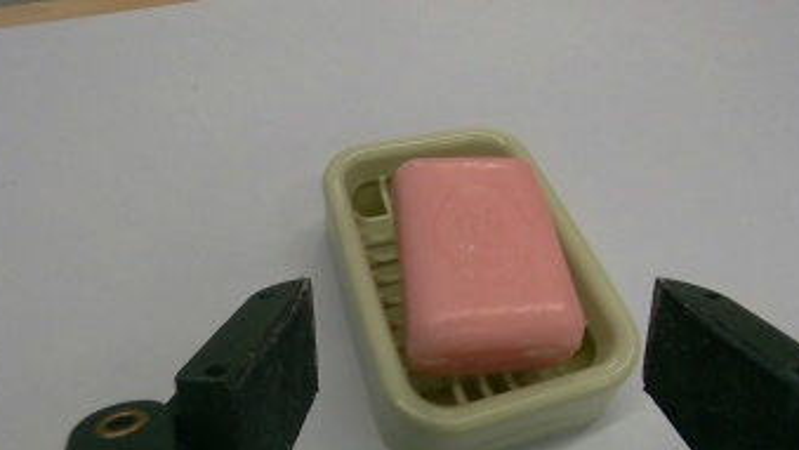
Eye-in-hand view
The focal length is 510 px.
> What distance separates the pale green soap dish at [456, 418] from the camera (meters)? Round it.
Roughly 0.14 m.
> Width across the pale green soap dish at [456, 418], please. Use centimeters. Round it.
Roughly 9 cm.
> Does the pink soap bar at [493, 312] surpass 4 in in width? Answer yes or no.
No.
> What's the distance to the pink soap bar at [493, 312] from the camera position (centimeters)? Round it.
Roughly 15 cm.
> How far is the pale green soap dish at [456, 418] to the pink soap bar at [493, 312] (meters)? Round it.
Roughly 0.03 m.
